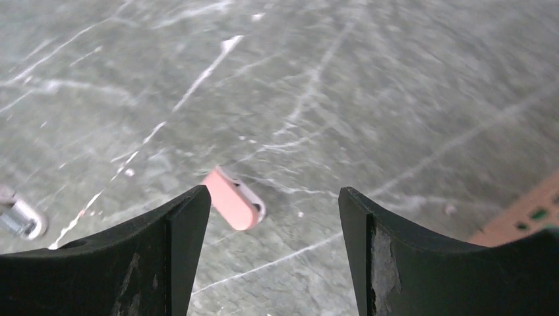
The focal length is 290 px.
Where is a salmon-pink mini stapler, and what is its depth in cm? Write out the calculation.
Pixel: (237, 203)
Edges: (208, 174), (257, 223)
Size in the image = √((257 − 208)² + (223 − 174)²) = 69 px
Real size ≈ 6.1 cm
Distance = focal length × real size ÷ size in the image = 290 × 6.1 ÷ 69 = 25.6 cm
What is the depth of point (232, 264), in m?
0.286
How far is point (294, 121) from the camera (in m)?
0.275
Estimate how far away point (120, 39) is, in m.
0.284
